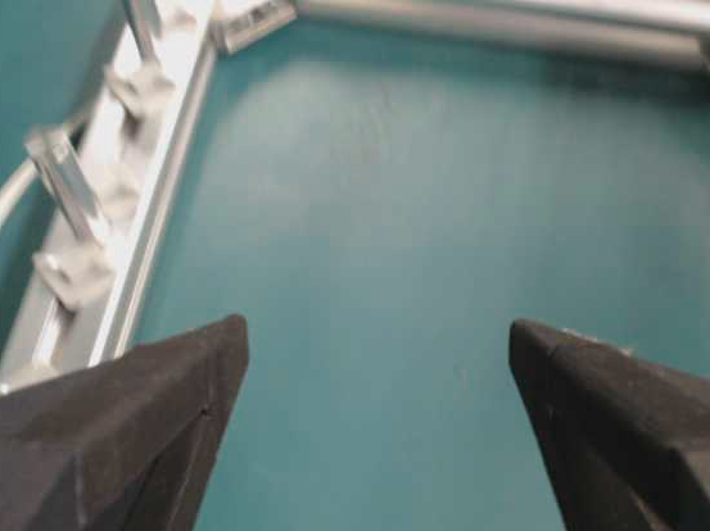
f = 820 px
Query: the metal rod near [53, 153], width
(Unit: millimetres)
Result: Approximately 10 mm.
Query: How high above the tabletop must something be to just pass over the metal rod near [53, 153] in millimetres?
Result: Approximately 82 mm.
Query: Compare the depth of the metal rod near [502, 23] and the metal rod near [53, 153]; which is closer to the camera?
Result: The metal rod near [53, 153].
